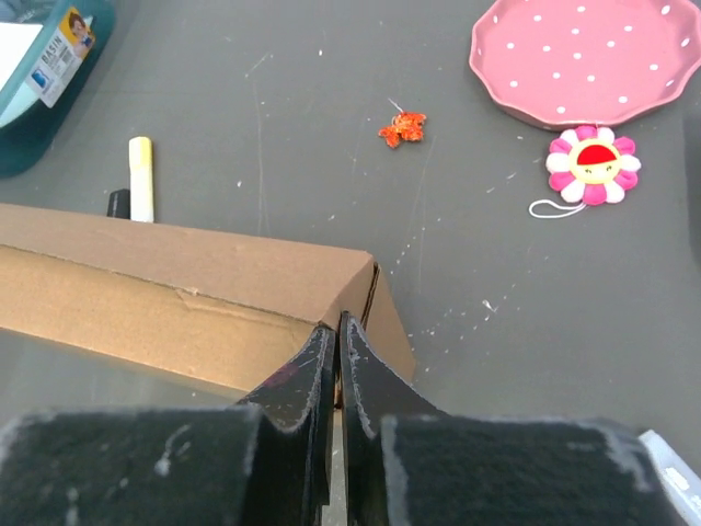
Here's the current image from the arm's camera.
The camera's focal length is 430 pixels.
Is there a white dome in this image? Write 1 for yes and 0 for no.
0
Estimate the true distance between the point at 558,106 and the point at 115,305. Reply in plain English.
Straight-line distance, the point at 558,106 to the point at 115,305: 15.1 inches.
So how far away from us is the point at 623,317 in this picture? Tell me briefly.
The camera depth at the point at 623,317 is 12.3 inches.
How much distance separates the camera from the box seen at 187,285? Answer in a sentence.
The z-distance from the camera to the box seen at 187,285 is 7.1 inches.
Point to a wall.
I'd need a view that shows the wall, and this one doesn't.
